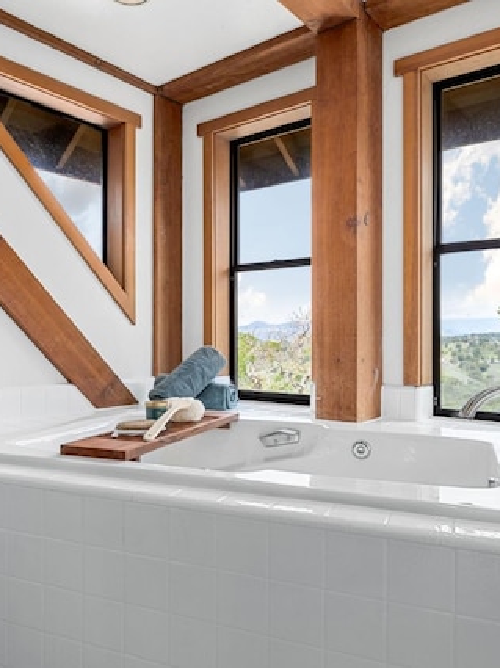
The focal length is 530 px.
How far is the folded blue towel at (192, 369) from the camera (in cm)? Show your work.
Edge pixels: (151, 399), (218, 350)
Physical span parallel to the image plane: about 38.9 cm
Span in pixels = sqrt((218 - 151)^2 + (399 - 350)^2) = 83 px
Depth = focal length * physical span / span in pixels = 530 * 38.9 / 83 = 248.4 cm
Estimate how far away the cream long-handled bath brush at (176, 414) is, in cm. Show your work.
Edge pixels: (142, 437), (205, 410)
Physical span parallel to the image plane: about 26.2 cm
Span in pixels = sqrt((205 - 142)^2 + (437 - 410)^2) = 69 px
Depth = focal length * physical span / span in pixels = 530 * 26.2 / 69 = 201.2 cm
